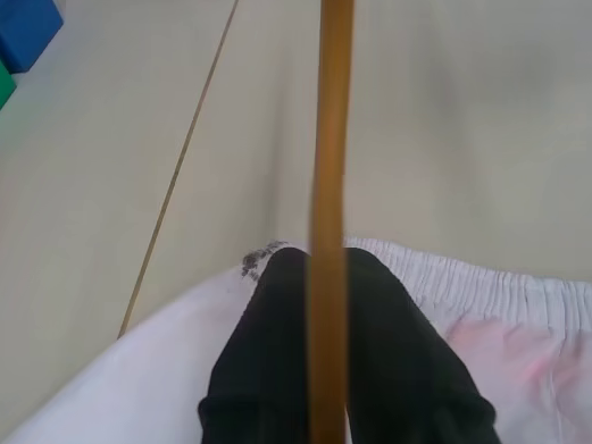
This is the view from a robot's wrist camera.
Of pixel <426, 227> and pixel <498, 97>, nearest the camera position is pixel <426, 227>.
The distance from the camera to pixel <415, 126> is 33.8 centimeters.
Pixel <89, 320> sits 27.5 centimeters from the camera.
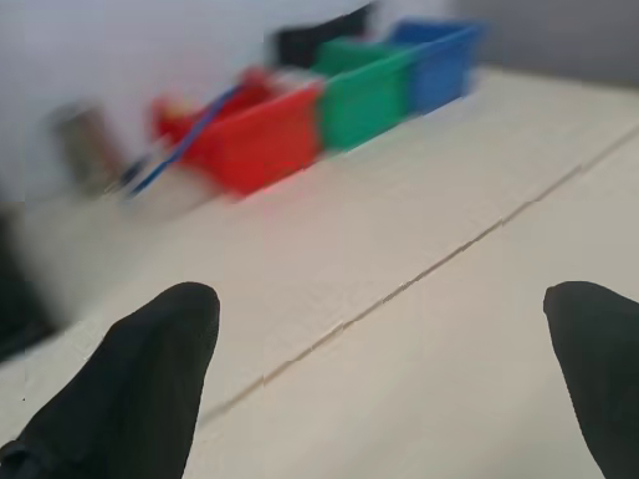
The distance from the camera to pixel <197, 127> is 45.4 centimeters.
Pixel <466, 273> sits 32.8 centimeters from the camera.
